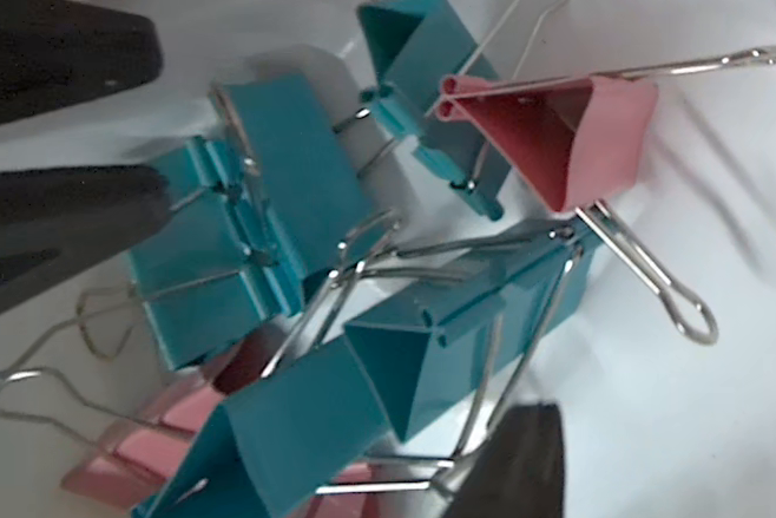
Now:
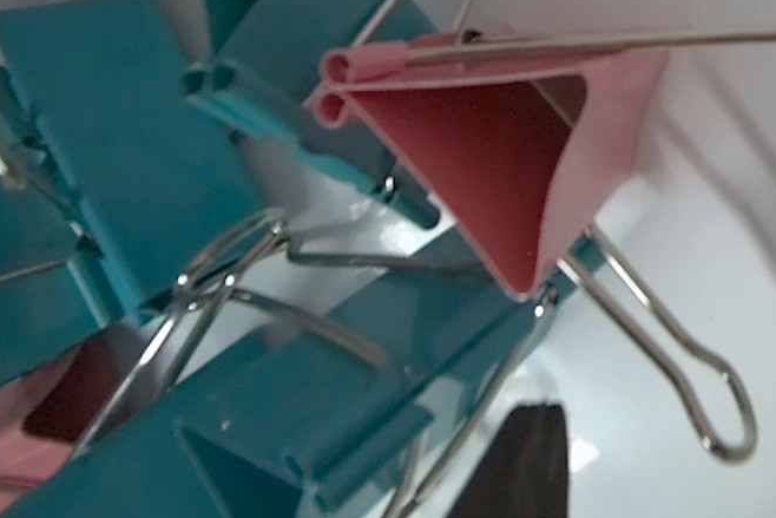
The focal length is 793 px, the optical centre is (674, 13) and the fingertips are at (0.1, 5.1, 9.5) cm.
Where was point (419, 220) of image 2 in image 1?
[490, 214]
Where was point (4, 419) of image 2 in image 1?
[198, 382]
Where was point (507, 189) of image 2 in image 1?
[550, 152]
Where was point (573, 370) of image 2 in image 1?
[596, 328]
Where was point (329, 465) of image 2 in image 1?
[448, 317]
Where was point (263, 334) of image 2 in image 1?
[388, 290]
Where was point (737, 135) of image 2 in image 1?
[707, 147]
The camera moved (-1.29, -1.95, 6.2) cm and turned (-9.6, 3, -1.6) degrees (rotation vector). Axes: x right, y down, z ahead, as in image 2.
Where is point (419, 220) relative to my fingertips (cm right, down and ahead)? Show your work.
In image 1: (490, 214)
Lens distortion: small
With the camera's turn undone = (490, 214) rotated by (9.6, -3, 1.6) degrees = (448, 73)
Parallax in y = 73 - 220 = -147 px
Pixels from centre = 73 - 13 = 60 px
Depth = (focal length × move down - pixels from centre × move ahead) / parallax = (793 × (-1.95) - 60 × 6.2) / (-147) = (-1546.35 - 372) / (-147) = -1918.35 / (-147) = 13.0 cm
Right of the camera ≈ -4.2 cm
Down from the camera ≈ 3.2 cm
From the fingertips = (right, down, depth) - fingertips = (-4.2, 3.2, 13.0) - (0.1, 5.1, 9.5) = (-4.3, -1.9, 3.5) cm
Would the fingertips close on that exact spot? no
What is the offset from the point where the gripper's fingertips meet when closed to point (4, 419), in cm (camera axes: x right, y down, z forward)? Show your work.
In image 1: (198, 382)
Lens distortion: small
With the camera's turn undone = (198, 382) rotated by (9.6, -3, 1.6) degrees = (162, 227)
Parallax in y = 227 - 419 = -192 px
Pixels from centre = 227 - 13 = 214 px
Depth = (focal length × move down - pixels from centre × move ahead) / parallax = (793 × (-1.95) - 214 × 6.2) / (-192) = (-1546.35 - 1326.8) / (-192) = -2873.15 / (-192) = 15.0 cm
Right of the camera ≈ -12.7 cm
Down from the camera ≈ 7.2 cm
From the fingertips = (right, down, depth) - fingertips = (-12.7, 7.2, 15.0) - (0.1, 5.1, 9.5) = (-12.8, 2.1, 5.5) cm
Would the fingertips close on that exact spot? no
